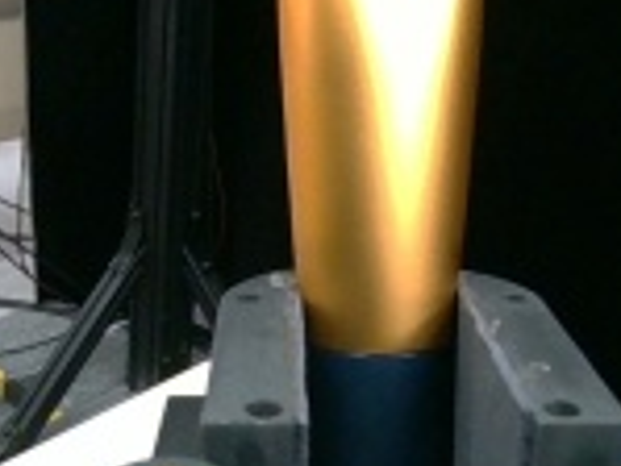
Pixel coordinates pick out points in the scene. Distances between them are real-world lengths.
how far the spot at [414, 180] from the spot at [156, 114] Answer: 125.5 centimeters
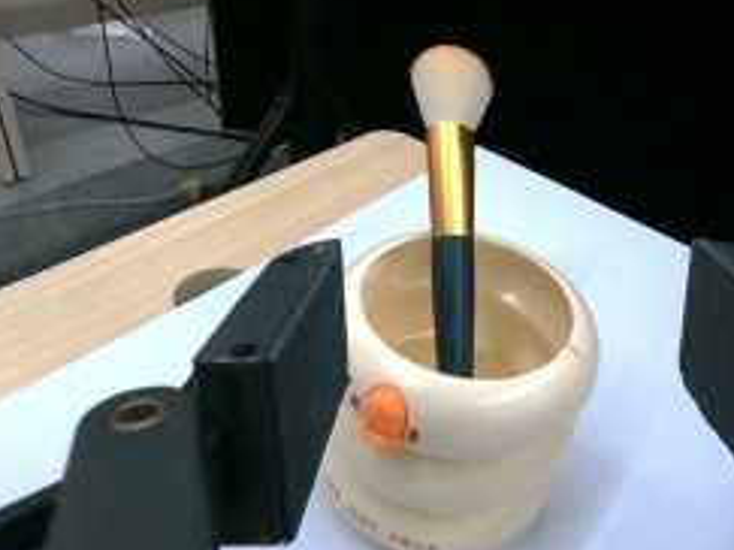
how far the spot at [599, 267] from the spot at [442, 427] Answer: 25.8 centimeters
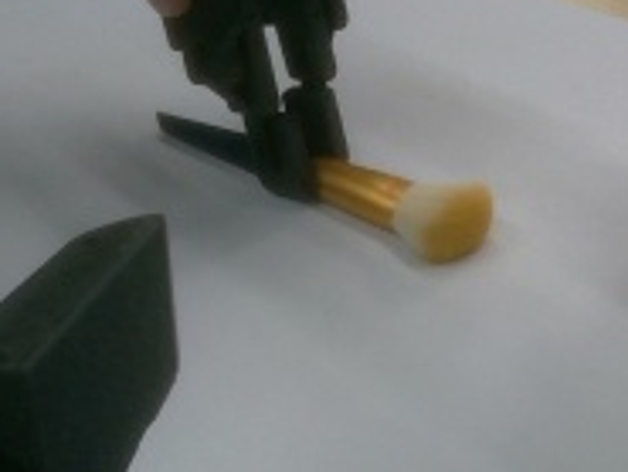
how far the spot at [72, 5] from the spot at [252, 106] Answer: 28.7 centimeters
